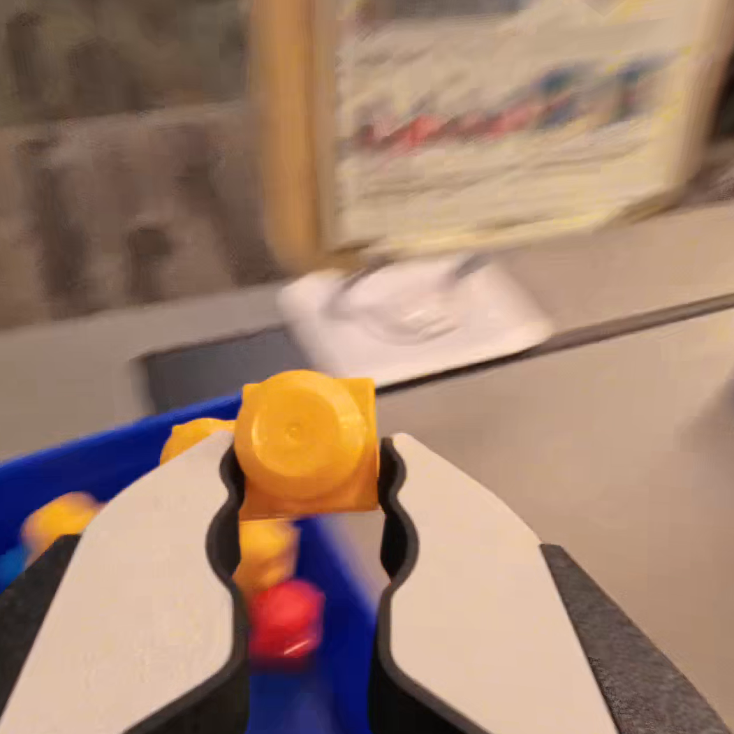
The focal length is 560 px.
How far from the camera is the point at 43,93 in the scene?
8.863 ft

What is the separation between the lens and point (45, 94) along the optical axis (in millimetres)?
2702

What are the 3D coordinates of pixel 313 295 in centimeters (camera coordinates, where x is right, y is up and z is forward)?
(-5.8, 6.4, 59.5)

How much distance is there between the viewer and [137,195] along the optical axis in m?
2.15

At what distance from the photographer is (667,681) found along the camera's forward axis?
0.07 m

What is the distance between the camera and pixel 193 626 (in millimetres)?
70

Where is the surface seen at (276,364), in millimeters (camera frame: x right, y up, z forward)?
(-86, -3, 521)

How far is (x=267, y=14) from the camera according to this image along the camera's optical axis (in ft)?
1.13

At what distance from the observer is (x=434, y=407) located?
0.51 meters

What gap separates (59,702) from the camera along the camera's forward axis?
2.25 inches

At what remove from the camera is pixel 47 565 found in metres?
0.08
